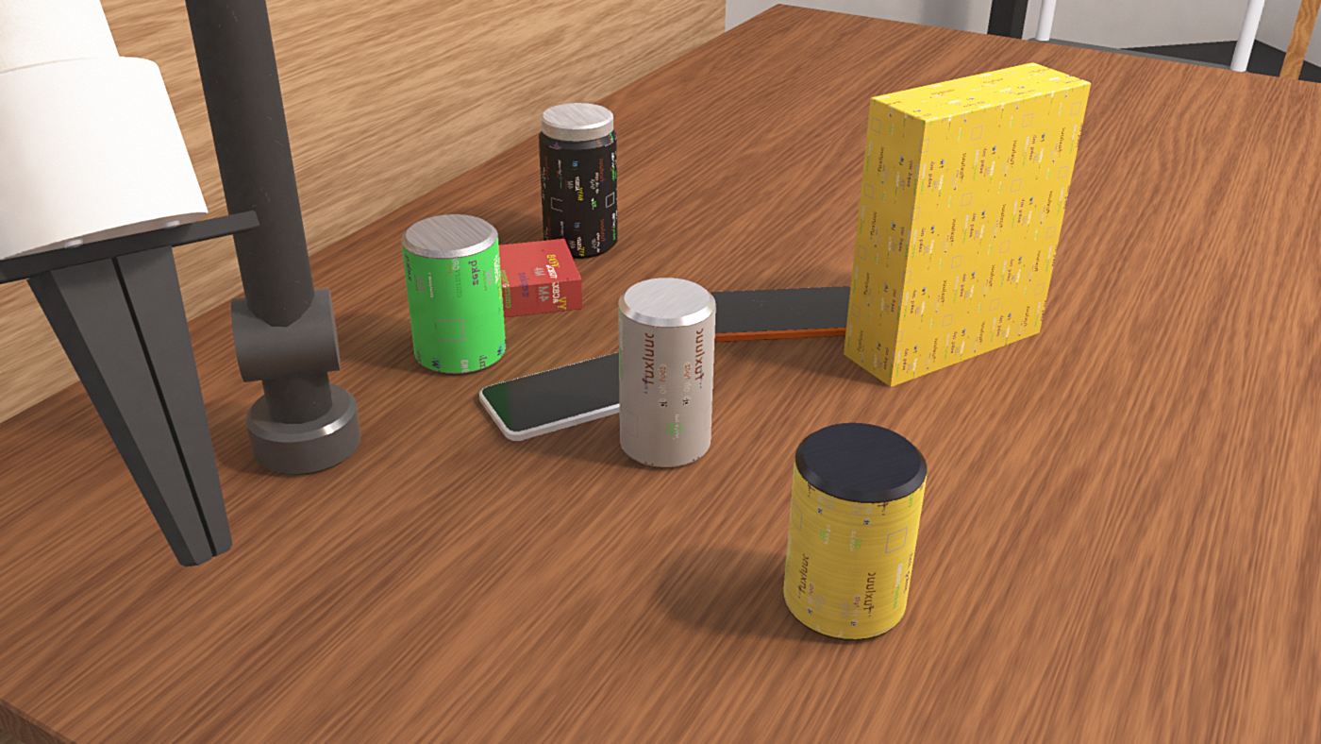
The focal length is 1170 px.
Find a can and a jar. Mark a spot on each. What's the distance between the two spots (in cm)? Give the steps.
Can: pixel (666, 371), depth: about 78.5 cm
Jar: pixel (579, 177), depth: about 106.6 cm
Gap across the image: about 19.2 cm
Depth gap = 106.6 - 78.5 = 28.1 cm
Straight-line distance = sqrt(gap across the image^2 + depth gap^2) = sqrt(19.2^2 + 28.1^2) = 34.0 cm
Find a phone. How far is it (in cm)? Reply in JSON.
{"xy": [780, 313], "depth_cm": 100.9}
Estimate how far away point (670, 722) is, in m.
0.636
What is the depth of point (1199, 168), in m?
1.321
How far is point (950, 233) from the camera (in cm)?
87.8
